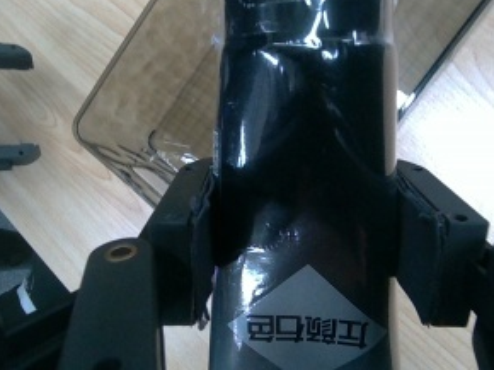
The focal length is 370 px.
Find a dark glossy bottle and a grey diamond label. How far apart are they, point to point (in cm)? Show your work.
Dark glossy bottle: pixel (305, 244), depth ≈ 7.6 cm
Grey diamond label: pixel (305, 328), depth ≈ 7.7 cm
Gap in the image plane ≈ 1.8 cm
Depth gap = 7.7 − 7.6 = 0.1 cm
Distance = √(gap in the image plane² + depth gap²) = √(1.8² + 0.1²) = 1.8 cm
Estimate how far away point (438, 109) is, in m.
0.238
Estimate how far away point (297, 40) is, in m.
0.073
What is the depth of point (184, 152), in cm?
28.5
